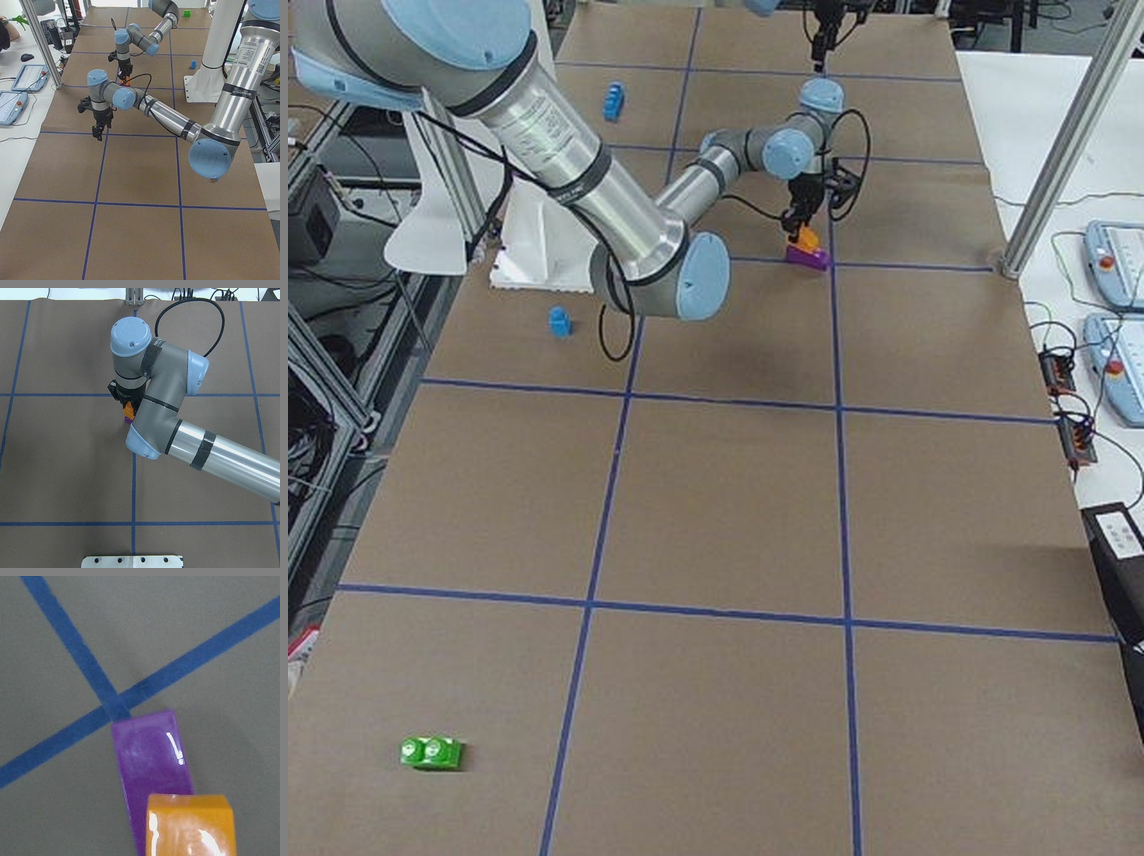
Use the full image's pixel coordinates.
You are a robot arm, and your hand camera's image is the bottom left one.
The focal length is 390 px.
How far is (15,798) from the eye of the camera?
21.3 centimetres

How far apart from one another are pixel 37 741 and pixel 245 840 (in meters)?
0.121

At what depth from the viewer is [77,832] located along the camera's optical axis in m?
0.213

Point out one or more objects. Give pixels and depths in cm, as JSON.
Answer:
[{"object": "purple brick", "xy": [149, 761], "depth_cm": 17.8}, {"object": "orange trapezoid", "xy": [191, 853], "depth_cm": 13.4}]

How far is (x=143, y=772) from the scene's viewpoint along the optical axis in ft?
0.584

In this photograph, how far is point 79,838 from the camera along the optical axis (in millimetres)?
213

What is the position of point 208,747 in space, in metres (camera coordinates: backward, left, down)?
(-0.205, -0.036, 0.016)

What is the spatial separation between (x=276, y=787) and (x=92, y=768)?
9.7 centimetres

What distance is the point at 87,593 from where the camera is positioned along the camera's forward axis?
0.664ft

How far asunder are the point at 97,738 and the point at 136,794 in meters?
0.043

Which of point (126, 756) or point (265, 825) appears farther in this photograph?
point (265, 825)

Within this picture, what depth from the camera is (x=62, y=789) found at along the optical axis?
0.211 meters

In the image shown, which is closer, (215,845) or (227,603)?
(215,845)

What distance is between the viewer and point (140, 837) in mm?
182

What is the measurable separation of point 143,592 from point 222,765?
0.099 m

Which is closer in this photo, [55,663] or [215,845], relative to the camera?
[215,845]

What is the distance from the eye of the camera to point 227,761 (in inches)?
8.08

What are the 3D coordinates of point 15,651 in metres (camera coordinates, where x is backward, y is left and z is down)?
(-0.207, 0.065, -0.033)
